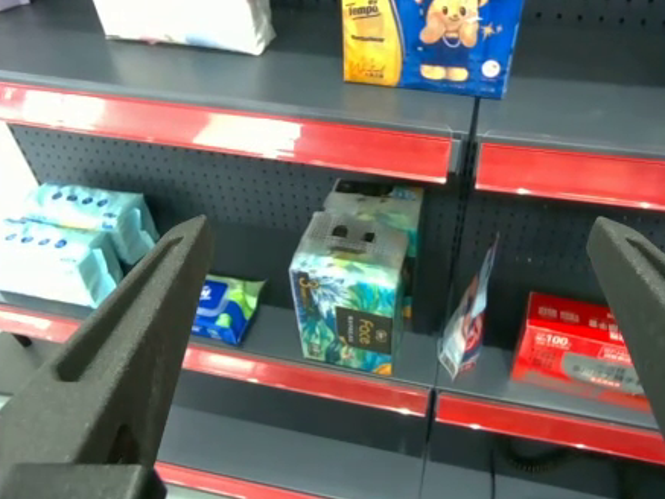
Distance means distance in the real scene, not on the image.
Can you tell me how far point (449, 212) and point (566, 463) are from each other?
560mm

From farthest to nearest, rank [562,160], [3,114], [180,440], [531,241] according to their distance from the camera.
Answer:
1. [180,440]
2. [531,241]
3. [3,114]
4. [562,160]

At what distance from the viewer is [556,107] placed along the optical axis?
46.3cm

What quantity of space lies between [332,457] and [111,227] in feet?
1.94

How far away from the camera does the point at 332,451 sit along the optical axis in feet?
3.25

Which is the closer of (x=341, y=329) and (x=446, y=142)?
(x=446, y=142)

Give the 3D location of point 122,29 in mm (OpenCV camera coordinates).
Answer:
(-242, -256, 602)

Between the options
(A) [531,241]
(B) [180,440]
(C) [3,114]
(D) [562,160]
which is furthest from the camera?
(B) [180,440]

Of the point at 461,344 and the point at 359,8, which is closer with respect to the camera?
the point at 359,8

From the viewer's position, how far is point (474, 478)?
93.4cm

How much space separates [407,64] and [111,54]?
1.116ft

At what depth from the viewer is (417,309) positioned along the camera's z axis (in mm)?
789

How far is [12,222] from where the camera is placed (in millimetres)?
876

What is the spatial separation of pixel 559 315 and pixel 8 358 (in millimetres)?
1382

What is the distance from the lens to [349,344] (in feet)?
2.23

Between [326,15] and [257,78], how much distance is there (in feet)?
0.67

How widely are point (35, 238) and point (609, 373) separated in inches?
34.74

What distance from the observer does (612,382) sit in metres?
0.64

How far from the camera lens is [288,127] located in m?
0.47

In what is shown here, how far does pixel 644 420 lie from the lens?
0.63m

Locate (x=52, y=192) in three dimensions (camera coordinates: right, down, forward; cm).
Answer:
(-49.4, -10.1, 92.4)

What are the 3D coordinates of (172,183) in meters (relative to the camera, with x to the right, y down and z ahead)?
(-0.293, -0.123, 0.954)

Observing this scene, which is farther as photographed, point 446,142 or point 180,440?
point 180,440
